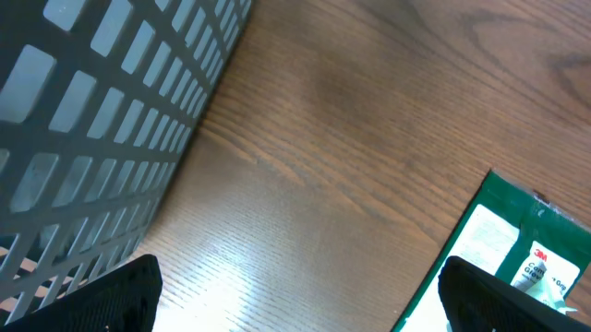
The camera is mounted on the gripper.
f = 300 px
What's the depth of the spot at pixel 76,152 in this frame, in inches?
5.4 in
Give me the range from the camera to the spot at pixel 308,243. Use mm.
332 mm
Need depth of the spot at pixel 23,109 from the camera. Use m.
0.103 m
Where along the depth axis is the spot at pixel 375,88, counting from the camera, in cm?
34.2 cm
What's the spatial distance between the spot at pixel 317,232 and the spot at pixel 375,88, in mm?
176 mm
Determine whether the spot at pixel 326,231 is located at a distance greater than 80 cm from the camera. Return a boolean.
False
